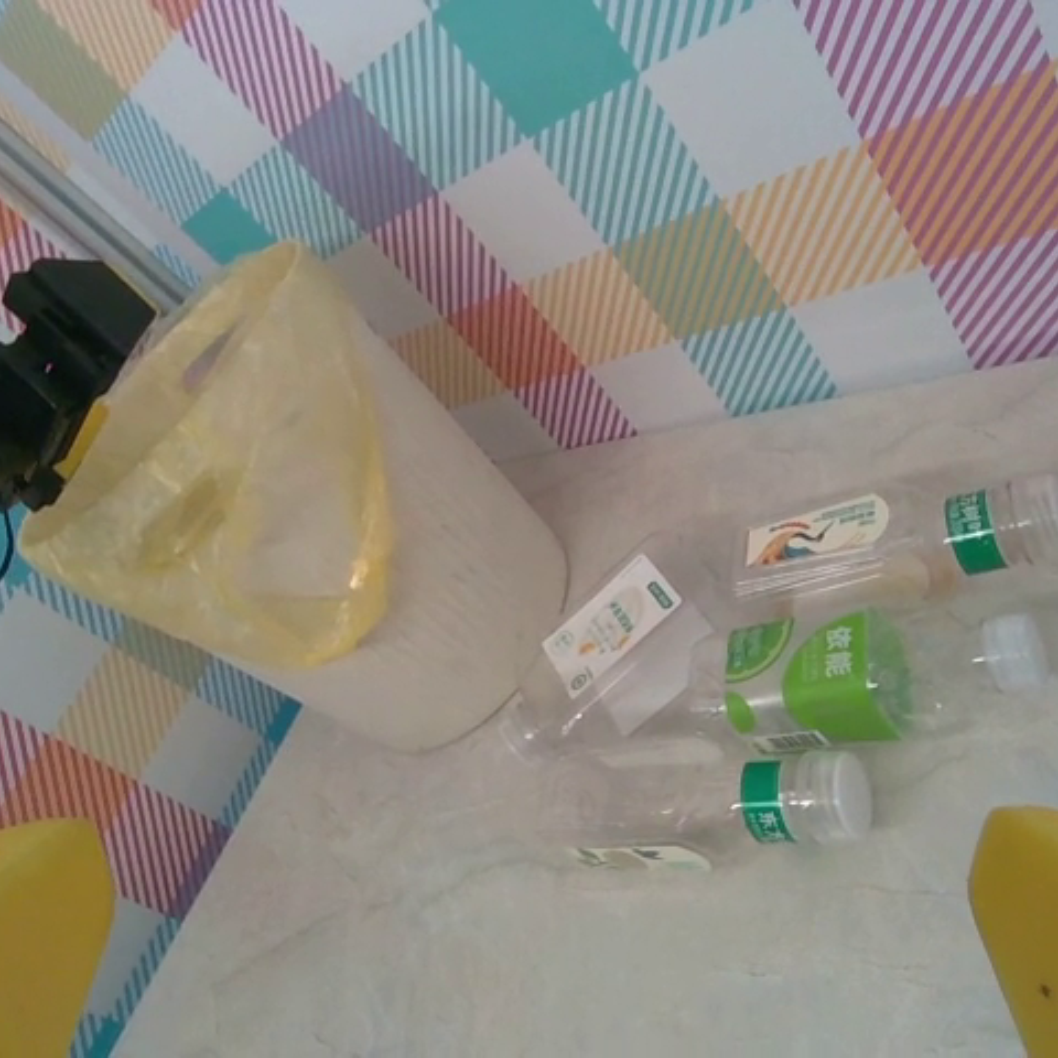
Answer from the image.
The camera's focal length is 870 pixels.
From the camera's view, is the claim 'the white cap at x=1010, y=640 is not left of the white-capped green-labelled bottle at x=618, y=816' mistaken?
no
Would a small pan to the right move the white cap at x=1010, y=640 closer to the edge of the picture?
no
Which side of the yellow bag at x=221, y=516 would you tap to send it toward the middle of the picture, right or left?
left
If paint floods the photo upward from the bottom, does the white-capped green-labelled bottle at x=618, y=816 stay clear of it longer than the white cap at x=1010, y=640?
no
